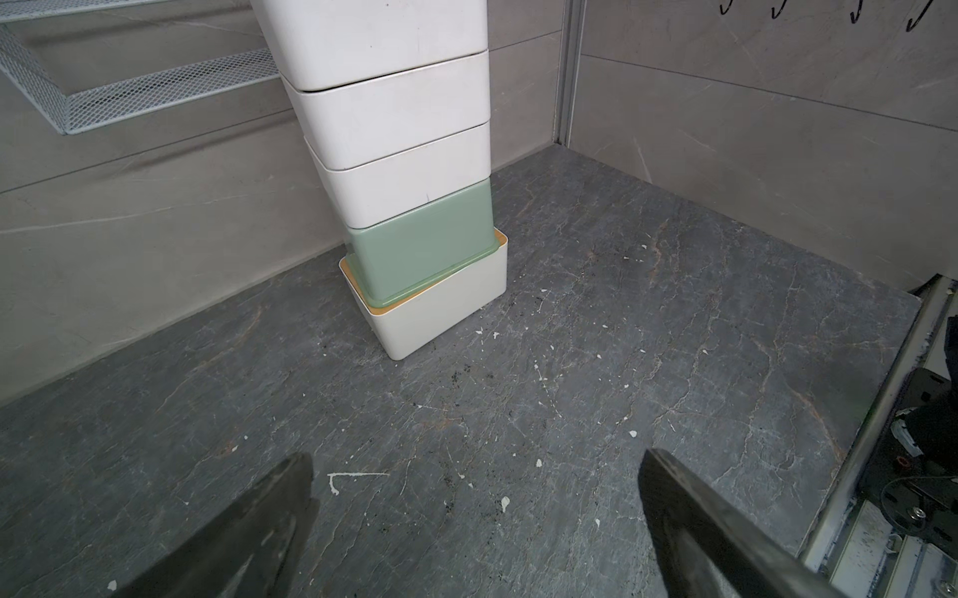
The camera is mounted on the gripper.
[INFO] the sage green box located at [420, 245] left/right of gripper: left
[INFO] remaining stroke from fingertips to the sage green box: 11.9 inches
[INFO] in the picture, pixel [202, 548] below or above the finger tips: below
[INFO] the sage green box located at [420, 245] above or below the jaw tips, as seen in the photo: above
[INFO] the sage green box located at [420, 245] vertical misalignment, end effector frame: down: 1.9 inches
